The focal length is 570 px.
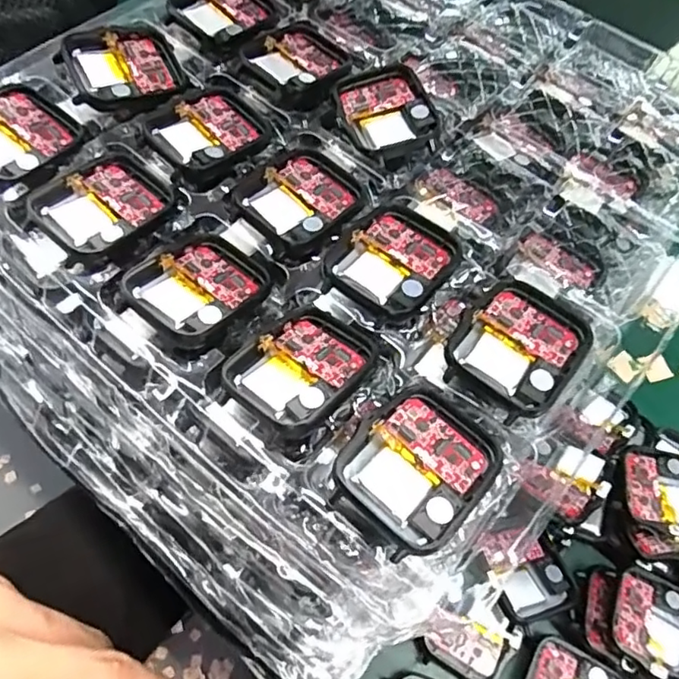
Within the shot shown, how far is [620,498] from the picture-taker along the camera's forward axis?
0.855 ft

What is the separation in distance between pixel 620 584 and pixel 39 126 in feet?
1.021

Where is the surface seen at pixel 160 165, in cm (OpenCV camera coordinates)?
(-7.1, -7.0, 22.7)

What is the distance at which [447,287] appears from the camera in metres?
0.206

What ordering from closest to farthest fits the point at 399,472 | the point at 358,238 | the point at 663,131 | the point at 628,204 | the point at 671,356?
1. the point at 399,472
2. the point at 358,238
3. the point at 628,204
4. the point at 663,131
5. the point at 671,356

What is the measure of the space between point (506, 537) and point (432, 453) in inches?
4.75

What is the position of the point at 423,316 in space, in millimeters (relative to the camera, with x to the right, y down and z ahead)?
(30, -8, 204)

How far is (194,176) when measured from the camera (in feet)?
0.710

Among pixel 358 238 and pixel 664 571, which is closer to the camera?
pixel 358 238

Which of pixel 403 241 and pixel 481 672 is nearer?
pixel 403 241

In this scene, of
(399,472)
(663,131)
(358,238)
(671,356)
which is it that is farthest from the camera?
(671,356)

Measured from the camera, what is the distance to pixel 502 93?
263 millimetres

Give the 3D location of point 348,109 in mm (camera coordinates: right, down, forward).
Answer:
(4, -97, 241)

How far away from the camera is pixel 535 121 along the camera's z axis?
257 millimetres

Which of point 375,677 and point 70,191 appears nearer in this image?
point 70,191

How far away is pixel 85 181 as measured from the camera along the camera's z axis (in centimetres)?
20.9

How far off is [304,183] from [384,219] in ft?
0.119

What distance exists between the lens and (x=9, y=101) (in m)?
0.223

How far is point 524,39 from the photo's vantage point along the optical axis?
0.291 meters

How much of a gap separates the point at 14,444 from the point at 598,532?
3.475 feet

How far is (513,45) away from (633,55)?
2.45 inches

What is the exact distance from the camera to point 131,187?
0.213m

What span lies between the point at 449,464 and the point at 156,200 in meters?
0.141
